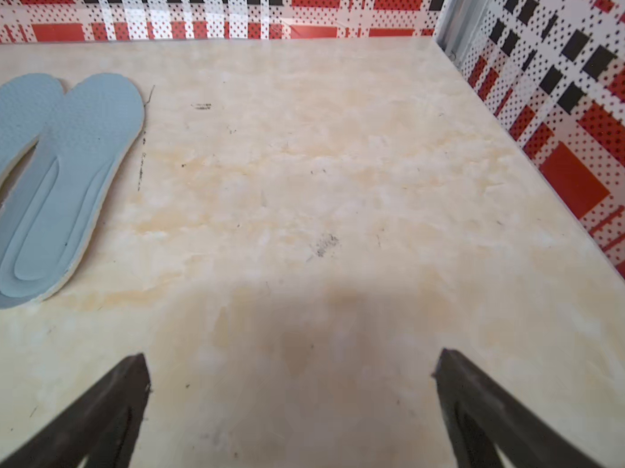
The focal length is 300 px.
Input: What's the range from the camera to the grey-blue insole at 36,244?
a: 21.7 cm
b: 37.8 cm
Output: a
Input: Tell me the sideways offset of the grey-blue insole at 36,244 relative to the end effector.
a: 18.3 cm right
b: 18.3 cm left
Output: b
